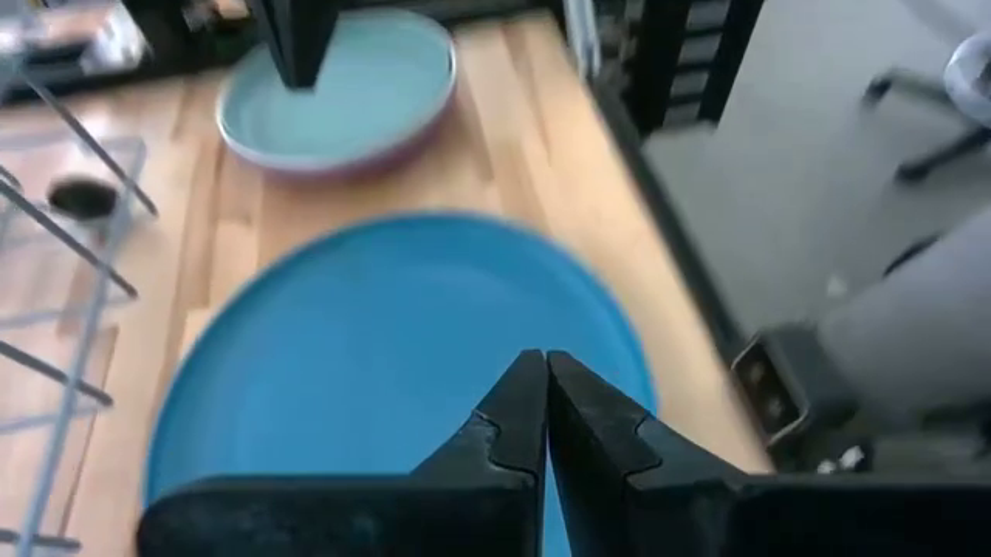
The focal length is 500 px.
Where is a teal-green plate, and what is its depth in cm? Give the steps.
Position in the image: (336, 90)
Endpoints: (225, 140), (453, 53)
Size in the image = sqrt((453 - 225)^2 + (140 - 53)^2) = 244 px
Physical size: about 18.9 cm
Distance = focal length * physical size / size in the image = 500 * 18.9 / 244 = 38.7 cm
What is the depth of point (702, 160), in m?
1.45
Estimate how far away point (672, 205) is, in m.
0.35
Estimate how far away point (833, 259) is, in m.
1.25
